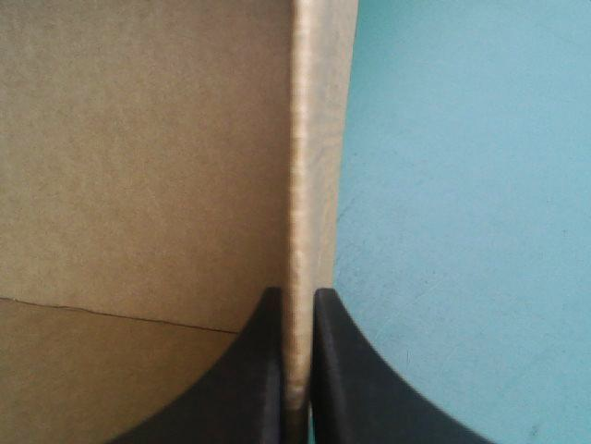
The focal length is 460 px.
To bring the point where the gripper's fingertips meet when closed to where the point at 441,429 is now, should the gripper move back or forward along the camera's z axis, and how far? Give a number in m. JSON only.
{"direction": "back", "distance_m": 0.060}

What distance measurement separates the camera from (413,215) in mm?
359

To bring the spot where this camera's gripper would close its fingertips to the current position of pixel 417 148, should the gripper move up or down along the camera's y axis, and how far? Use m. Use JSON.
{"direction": "up", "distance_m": 0.075}

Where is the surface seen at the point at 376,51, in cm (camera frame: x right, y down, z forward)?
(7.1, -13.0, 40.0)

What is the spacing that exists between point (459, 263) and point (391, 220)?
0.060 meters

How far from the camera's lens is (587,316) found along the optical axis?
34.1 centimetres

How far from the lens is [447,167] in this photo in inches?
14.64

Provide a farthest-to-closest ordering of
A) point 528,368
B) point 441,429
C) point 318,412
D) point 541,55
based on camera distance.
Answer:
1. point 541,55
2. point 528,368
3. point 318,412
4. point 441,429

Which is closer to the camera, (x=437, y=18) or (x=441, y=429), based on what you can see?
(x=441, y=429)

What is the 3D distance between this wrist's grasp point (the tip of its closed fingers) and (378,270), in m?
0.232

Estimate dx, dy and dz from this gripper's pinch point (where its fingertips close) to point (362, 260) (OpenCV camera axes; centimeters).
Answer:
(5.0, 1.3, 22.4)

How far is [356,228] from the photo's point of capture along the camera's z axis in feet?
1.161

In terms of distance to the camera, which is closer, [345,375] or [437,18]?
[345,375]

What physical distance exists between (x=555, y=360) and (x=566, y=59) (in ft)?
0.840

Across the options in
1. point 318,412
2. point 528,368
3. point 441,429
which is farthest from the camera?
point 528,368

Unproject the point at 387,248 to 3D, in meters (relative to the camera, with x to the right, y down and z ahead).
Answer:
(0.071, 0.037, 0.350)

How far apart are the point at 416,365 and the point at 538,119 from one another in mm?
229

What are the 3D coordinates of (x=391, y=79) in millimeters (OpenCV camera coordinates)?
(83, -104, 393)

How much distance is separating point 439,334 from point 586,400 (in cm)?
11.1

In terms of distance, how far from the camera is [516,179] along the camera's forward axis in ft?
1.218

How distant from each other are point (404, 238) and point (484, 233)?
0.207 ft

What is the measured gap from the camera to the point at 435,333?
33.3 cm

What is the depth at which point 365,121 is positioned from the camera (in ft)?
1.249

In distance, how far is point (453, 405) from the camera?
319 mm

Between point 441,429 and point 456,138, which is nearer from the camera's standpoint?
point 441,429

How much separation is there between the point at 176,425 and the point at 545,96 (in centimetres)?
42.2

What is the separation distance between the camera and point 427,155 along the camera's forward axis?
0.374 m
